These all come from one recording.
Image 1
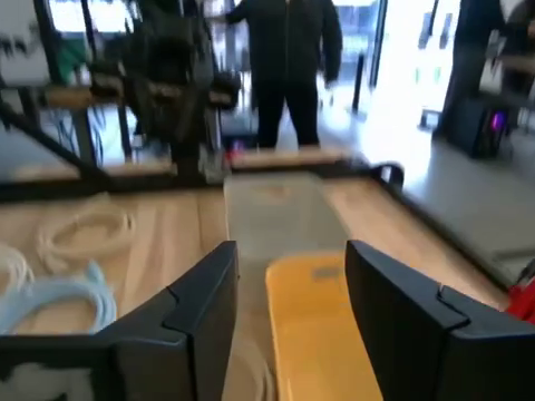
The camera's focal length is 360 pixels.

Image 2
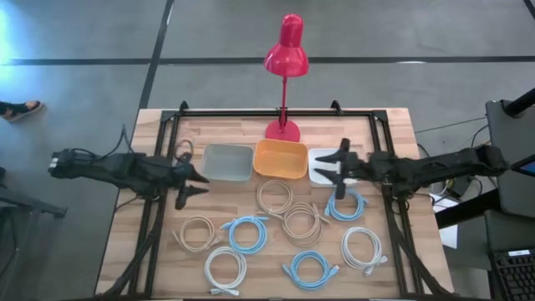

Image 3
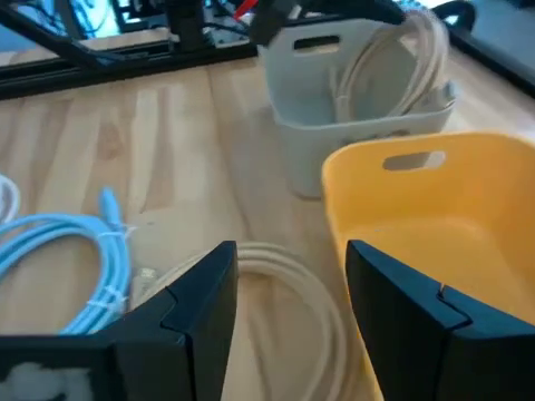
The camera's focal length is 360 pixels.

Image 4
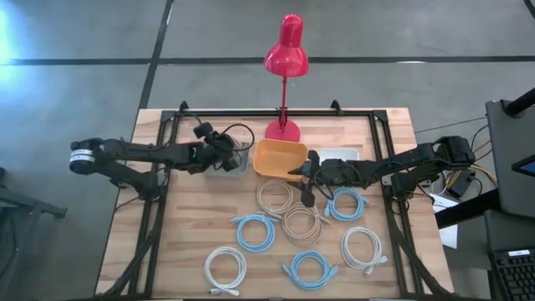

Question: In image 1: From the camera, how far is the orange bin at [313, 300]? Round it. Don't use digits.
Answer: Thirty-eight centimetres.

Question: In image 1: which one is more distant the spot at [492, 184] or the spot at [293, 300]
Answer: The spot at [492, 184].

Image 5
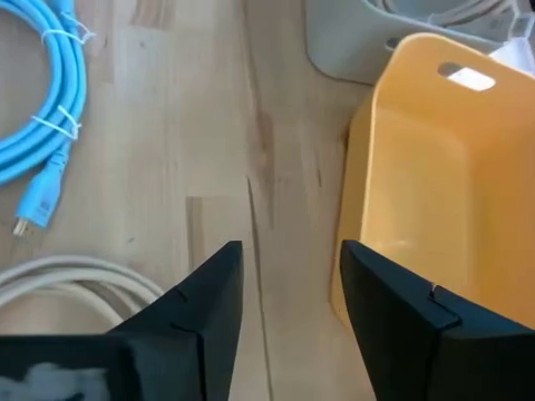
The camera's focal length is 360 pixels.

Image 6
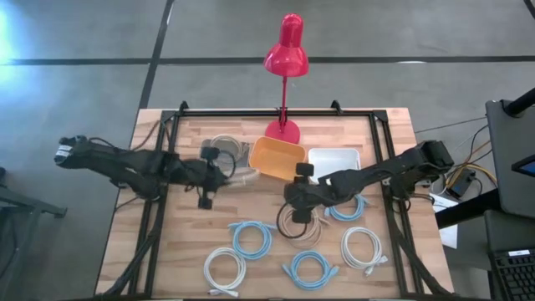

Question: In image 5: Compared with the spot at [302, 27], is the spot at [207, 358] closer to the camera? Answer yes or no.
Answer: Yes.

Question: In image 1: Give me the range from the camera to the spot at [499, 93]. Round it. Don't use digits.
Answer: Three hundred twelve centimetres.

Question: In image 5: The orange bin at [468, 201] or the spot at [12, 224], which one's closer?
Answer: The spot at [12, 224].

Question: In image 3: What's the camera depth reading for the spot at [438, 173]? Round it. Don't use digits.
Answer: Twenty-seven centimetres.

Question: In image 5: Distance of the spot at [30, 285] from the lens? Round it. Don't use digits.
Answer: Nineteen centimetres.

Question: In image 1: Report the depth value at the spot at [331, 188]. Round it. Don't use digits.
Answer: Seventy-one centimetres.

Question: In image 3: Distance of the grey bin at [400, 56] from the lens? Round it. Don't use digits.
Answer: Thirty-three centimetres.

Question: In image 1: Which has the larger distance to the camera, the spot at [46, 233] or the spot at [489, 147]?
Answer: The spot at [489, 147].

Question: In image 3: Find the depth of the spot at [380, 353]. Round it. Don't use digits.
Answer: Nine centimetres.

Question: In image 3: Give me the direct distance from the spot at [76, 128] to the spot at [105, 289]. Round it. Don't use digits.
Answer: Twenty-six centimetres.

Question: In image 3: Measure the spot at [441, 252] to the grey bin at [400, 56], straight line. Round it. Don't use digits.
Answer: Eighteen centimetres.

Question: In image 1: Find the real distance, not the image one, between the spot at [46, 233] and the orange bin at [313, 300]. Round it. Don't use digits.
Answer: Forty-one centimetres.

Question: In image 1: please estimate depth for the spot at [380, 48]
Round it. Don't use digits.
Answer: Three hundred ninety-five centimetres.

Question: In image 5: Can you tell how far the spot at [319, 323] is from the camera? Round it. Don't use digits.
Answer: Twenty-four centimetres.

